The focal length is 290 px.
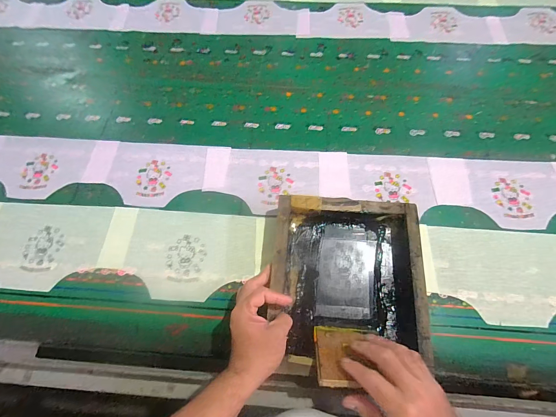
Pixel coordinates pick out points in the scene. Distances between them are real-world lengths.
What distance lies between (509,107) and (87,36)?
1178 millimetres

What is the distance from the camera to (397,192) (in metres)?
0.59

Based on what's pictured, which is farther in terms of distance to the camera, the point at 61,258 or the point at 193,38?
the point at 193,38

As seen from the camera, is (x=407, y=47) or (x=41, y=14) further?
(x=41, y=14)

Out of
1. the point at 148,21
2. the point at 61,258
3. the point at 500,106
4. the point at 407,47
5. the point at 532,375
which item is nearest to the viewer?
the point at 532,375

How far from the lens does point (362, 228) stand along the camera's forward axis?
54.3cm

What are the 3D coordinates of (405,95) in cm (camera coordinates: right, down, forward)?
(31.4, -27.7, 70.6)

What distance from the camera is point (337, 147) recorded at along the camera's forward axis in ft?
2.13

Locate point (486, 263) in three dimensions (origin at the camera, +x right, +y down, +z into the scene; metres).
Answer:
(0.380, 0.101, 0.525)

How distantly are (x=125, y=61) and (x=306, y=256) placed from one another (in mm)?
741

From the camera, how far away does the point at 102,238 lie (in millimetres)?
569

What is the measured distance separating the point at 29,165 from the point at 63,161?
0.07m

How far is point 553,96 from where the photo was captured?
70.5 centimetres

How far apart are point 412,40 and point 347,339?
0.80 m

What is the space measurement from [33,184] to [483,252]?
93.0 cm

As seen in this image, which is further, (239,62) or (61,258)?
(239,62)

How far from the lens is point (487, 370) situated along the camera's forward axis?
1.531 ft

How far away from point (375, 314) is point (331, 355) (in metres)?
0.12

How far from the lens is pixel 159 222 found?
22.48 inches

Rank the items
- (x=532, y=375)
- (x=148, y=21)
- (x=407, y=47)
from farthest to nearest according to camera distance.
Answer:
(x=148, y=21)
(x=407, y=47)
(x=532, y=375)

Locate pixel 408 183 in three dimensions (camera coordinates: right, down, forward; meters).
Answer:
(0.272, -0.052, 0.600)

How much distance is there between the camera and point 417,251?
1.591ft

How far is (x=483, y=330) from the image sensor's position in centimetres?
47.8
